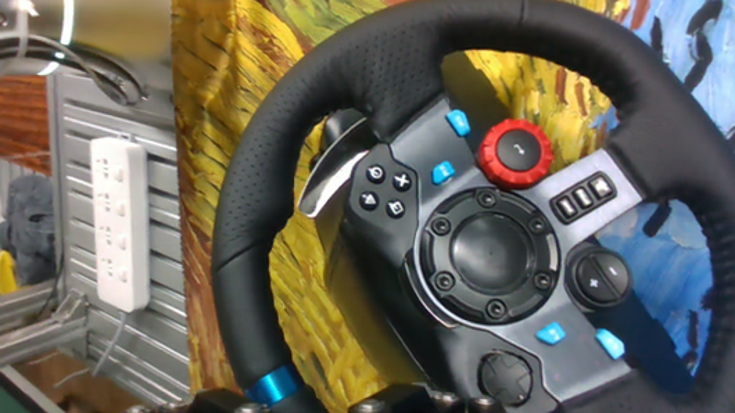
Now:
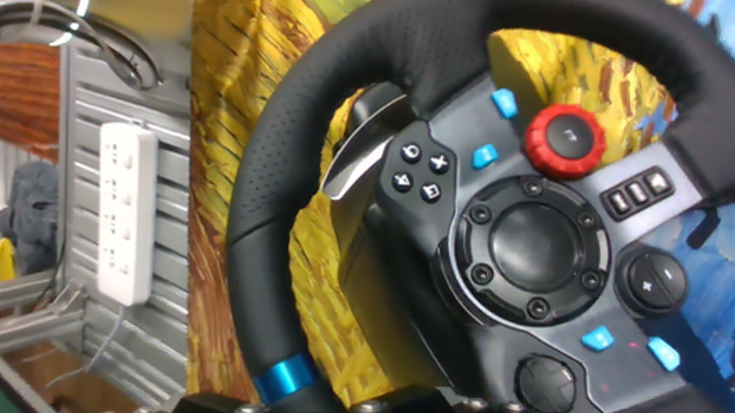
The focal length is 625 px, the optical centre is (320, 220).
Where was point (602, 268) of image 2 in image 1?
[553, 268]
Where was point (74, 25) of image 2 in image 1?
[59, 54]
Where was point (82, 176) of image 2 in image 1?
[75, 189]
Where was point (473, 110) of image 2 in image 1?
[430, 130]
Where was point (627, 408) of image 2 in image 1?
[578, 395]
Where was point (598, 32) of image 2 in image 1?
[543, 49]
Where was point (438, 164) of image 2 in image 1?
[401, 182]
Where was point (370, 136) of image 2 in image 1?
[342, 153]
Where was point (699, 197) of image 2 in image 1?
[639, 198]
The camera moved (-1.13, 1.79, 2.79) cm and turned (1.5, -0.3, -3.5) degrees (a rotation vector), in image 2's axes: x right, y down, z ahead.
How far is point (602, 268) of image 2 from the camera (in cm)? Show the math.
In image 1: (553, 268)
Lens distortion: small
With the camera's turn undone = (553, 268) rotated by (-1.5, 0.3, 3.5) degrees = (553, 299)
Shift in x = 553 - 602 = -49 px
Pixels from centre = 553 - 320 = 233 px
Depth = (focal length · move right - pixels from centre · move ahead) / shift = (625 · (-1.13) - 233 · 2.79) / (-49) = (-706.25 - 650.07) / (-49) = -1356.32 / (-49) = 27.7 cm
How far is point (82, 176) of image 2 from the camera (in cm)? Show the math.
In image 1: (75, 189)
Lens distortion: small
With the camera's turn undone = (75, 189) rotated by (-1.5, 0.3, 3.5) degrees = (81, 191)
Shift in y = 191 - 176 = 15 px
Pixels from centre = 191 - 220 = -29 px
Depth = (focal length · move down - pixels from centre · move ahead) / shift = (625 · 1.79 - (-29) · 2.79) / 15 = (1118.75 - (-80.91)) / 15 = 1199.66 / 15 = 80.0 cm
